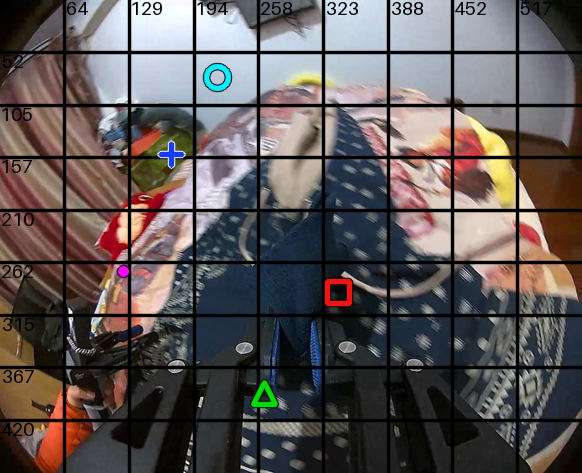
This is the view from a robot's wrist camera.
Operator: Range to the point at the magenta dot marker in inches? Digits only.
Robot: 15.1
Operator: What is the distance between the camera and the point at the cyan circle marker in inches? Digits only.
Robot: 44.2
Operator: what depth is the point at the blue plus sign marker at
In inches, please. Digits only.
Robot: 53.4
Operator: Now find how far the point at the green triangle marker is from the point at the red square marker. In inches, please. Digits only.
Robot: 6.2
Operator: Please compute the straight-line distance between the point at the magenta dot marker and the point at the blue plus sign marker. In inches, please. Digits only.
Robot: 51.6
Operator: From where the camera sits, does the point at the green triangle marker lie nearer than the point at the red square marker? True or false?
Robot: true
